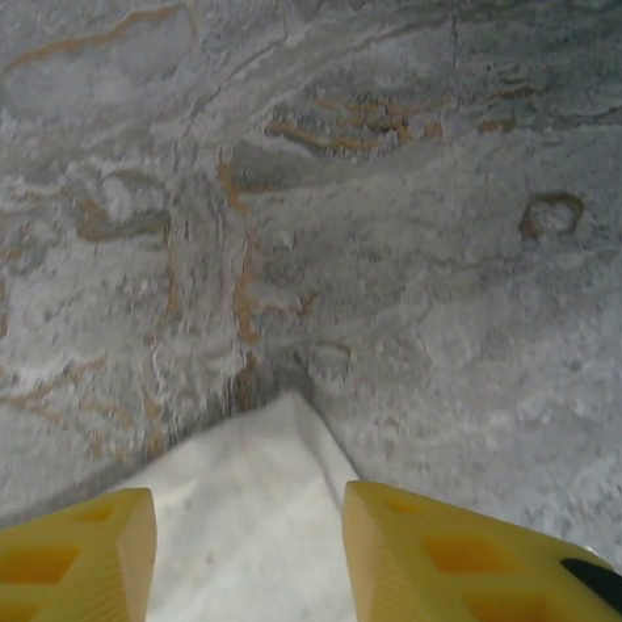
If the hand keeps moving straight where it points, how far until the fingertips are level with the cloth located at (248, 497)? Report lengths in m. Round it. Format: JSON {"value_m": 0.03}
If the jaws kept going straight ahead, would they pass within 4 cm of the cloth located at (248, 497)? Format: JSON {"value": true}
